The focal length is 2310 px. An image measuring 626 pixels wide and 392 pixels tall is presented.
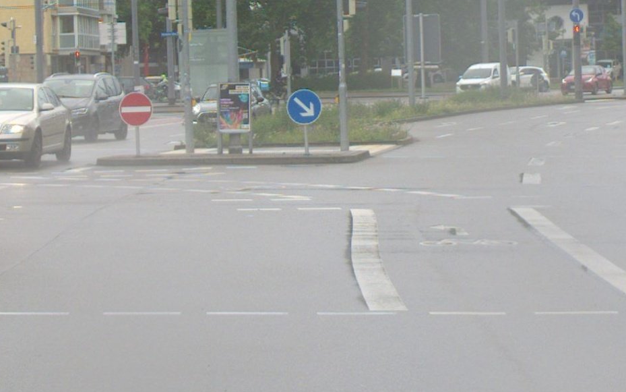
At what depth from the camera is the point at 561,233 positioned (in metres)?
22.3

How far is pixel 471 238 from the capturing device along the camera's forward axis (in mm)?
21588

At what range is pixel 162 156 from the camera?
39.4m

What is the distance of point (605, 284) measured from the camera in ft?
56.6

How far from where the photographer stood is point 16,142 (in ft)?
129

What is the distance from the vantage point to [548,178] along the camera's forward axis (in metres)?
32.8

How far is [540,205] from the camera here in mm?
26656
